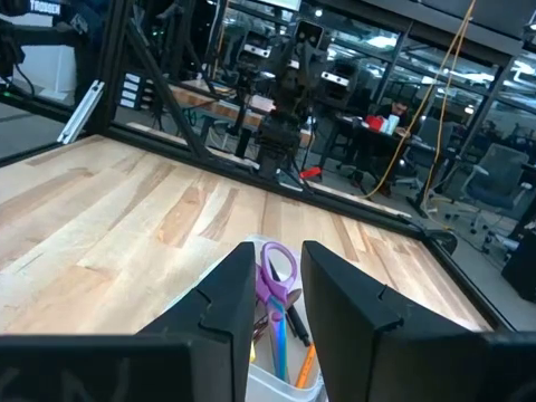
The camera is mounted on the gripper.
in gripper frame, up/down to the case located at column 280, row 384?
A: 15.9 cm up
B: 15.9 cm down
B
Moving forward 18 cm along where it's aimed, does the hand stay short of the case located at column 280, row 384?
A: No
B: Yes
A
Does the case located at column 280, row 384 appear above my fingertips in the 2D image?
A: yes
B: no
B
